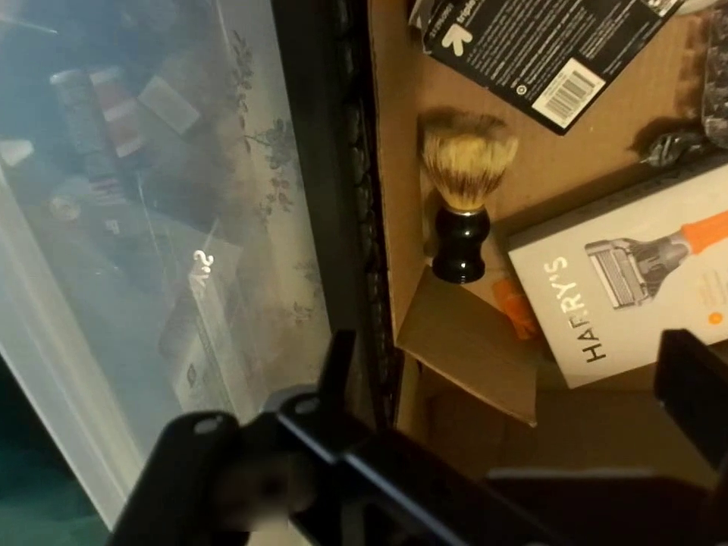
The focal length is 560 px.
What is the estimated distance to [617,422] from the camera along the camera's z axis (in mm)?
385

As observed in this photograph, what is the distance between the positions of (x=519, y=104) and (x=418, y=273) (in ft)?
0.429

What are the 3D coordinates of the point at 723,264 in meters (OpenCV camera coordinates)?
(0.223, -0.005, 0.329)

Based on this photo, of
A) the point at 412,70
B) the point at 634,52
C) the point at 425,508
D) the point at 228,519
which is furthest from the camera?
the point at 412,70

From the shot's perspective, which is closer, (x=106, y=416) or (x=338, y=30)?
(x=106, y=416)

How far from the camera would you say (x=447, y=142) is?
0.325m

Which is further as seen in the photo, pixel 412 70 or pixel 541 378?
pixel 541 378

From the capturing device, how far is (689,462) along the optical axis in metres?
0.348

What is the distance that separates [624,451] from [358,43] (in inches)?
12.26

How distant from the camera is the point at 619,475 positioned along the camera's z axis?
0.094m

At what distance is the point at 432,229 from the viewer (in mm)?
393

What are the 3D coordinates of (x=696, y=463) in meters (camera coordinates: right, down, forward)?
(0.216, 0.124, 0.346)

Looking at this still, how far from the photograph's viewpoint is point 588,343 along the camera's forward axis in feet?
1.202

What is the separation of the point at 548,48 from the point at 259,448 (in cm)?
27.2

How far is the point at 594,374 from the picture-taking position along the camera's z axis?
0.374 metres

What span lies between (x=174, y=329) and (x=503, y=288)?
0.248 metres

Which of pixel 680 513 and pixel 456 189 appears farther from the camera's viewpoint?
pixel 456 189

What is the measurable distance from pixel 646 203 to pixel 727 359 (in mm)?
122

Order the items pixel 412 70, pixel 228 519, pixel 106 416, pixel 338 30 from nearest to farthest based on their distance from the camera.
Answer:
pixel 228 519
pixel 106 416
pixel 338 30
pixel 412 70

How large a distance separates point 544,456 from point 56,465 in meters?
0.293

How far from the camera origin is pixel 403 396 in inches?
14.61

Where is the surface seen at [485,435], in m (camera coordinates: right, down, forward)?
(0.092, 0.123, 0.412)

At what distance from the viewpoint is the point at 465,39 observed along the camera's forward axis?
30.3cm
